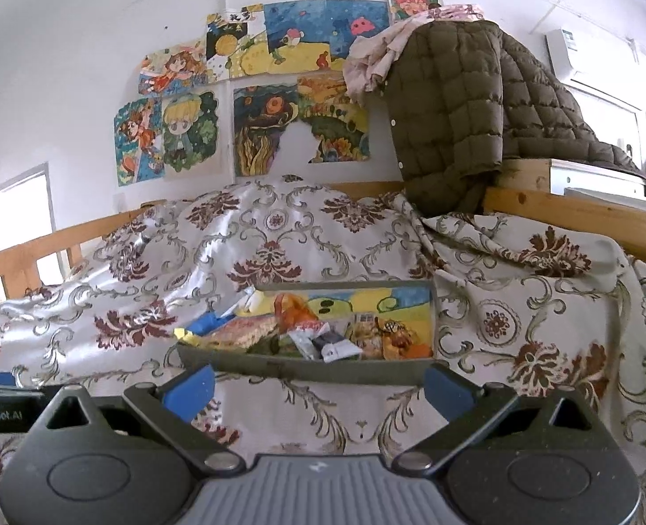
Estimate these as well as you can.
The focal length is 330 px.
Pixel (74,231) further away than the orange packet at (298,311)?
Yes.

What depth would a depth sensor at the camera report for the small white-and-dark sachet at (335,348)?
Approximately 35.3 cm.

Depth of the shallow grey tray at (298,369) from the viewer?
Somewhere near 35.9 cm.

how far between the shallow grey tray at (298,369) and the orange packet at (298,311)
Roughly 13.0 cm.

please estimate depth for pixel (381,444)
26.4 cm.

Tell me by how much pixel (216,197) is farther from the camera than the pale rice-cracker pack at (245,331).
50.1 cm behind.

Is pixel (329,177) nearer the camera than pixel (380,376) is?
No.

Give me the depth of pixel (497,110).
About 63.4 cm from the camera.

